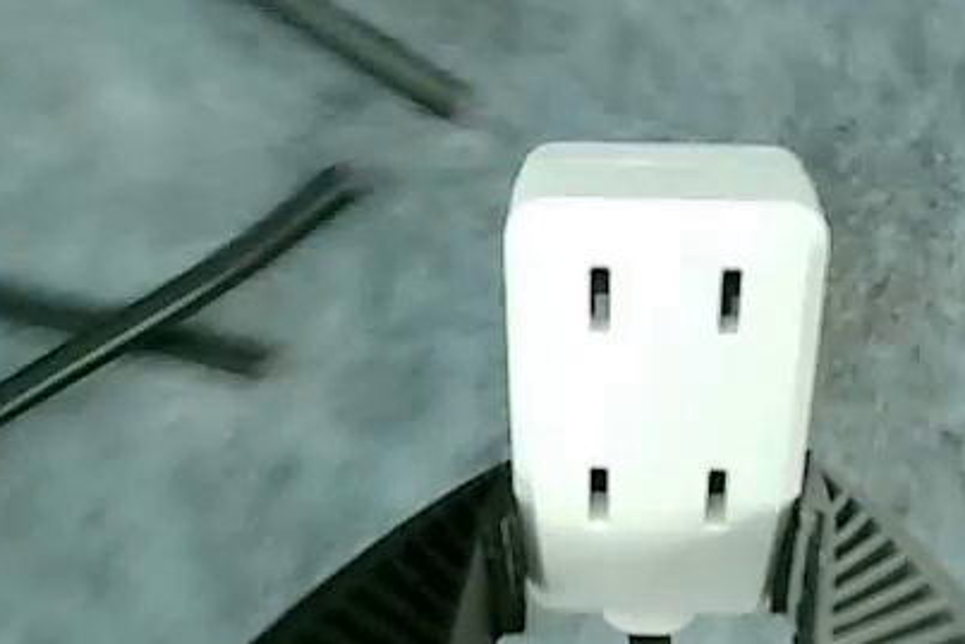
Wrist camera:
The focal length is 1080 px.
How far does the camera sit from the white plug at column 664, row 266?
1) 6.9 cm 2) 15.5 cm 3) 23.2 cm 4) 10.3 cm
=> 4) 10.3 cm
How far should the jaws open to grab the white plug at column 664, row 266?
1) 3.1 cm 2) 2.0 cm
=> 1) 3.1 cm
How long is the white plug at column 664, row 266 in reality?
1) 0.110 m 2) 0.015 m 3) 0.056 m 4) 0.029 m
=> 3) 0.056 m
